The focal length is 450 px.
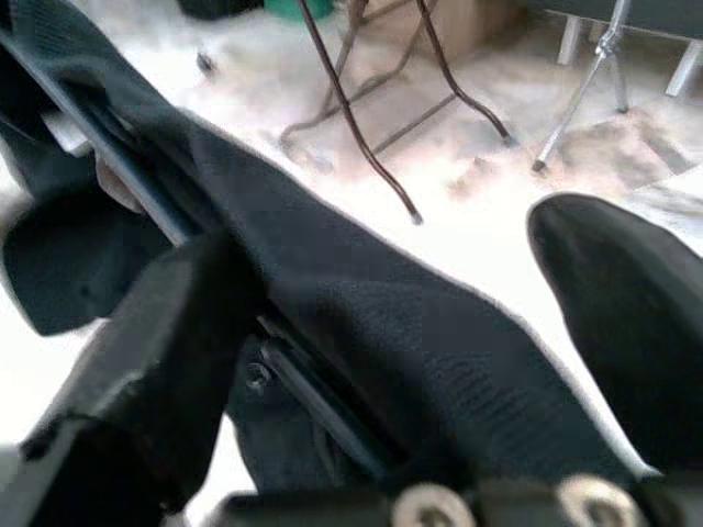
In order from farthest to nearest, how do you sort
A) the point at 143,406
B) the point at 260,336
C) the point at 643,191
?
1. the point at 643,191
2. the point at 260,336
3. the point at 143,406

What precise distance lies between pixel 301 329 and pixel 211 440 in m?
0.024

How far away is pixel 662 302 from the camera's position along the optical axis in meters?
0.064

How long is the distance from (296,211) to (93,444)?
2.34 inches

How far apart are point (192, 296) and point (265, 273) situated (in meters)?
0.018

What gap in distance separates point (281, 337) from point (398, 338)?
0.028 meters

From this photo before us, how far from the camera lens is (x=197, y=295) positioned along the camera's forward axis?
70 mm

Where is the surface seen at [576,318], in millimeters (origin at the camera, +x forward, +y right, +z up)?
(83, 42, -12)

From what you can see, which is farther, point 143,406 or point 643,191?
point 643,191

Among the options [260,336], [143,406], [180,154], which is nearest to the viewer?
[143,406]

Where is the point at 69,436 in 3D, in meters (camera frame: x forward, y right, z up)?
(0.052, -0.034, -0.021)

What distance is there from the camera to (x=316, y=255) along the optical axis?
89 millimetres

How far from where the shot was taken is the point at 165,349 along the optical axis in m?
0.063

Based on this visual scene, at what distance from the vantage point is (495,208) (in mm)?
1151

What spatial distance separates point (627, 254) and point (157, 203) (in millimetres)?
100

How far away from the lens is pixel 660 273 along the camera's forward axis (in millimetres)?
66

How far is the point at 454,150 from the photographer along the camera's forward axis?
52.33 inches

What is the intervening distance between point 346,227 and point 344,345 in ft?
0.106

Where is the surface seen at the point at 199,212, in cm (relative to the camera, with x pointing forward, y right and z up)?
(10.7, -3.7, 1.1)

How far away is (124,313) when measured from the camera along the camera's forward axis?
6.6 centimetres

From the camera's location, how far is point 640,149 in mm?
1247

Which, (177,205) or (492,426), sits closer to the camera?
(492,426)
